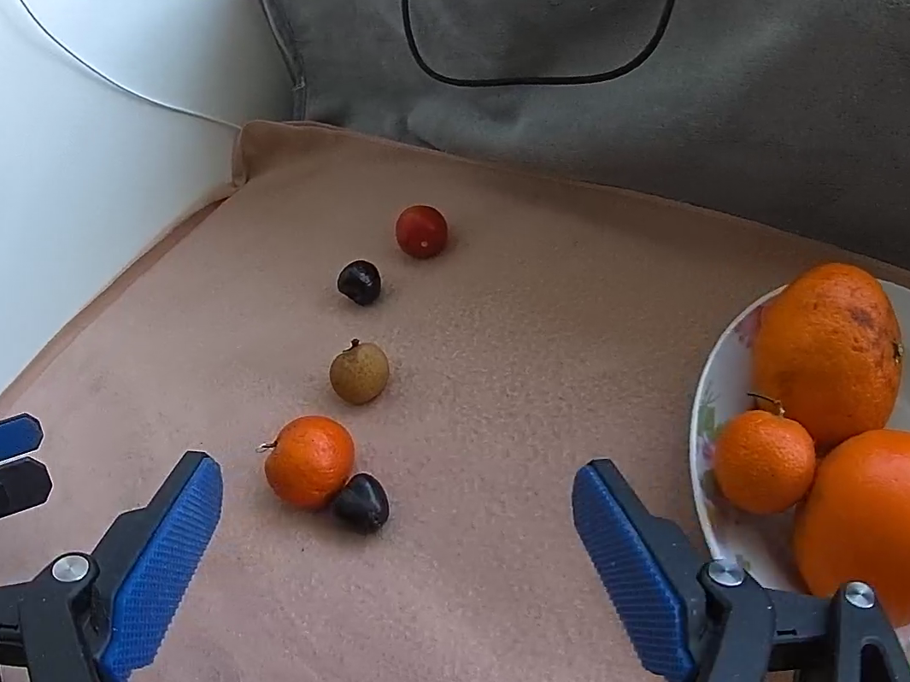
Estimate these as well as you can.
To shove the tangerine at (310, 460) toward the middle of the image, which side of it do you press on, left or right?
left
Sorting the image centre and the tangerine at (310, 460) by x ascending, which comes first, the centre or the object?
the object
